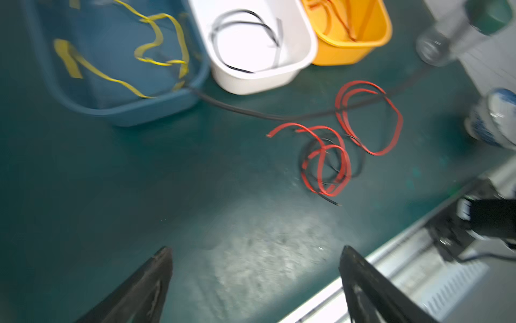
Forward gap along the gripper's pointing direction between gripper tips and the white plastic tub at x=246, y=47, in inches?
11.9 inches from the fingertips.

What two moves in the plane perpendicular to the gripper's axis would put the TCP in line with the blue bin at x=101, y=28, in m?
It's 0.224 metres to the left and 0.125 metres up in the gripper's frame.

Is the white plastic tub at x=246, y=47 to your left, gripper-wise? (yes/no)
yes

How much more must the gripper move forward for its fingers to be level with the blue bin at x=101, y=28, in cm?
The blue bin at x=101, y=28 is 25.9 centimetres ahead.

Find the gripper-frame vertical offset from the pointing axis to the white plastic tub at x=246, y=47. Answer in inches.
Shift 4.1 inches up.

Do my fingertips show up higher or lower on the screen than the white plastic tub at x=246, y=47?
In the photo, the fingertips appear lower than the white plastic tub at x=246, y=47.

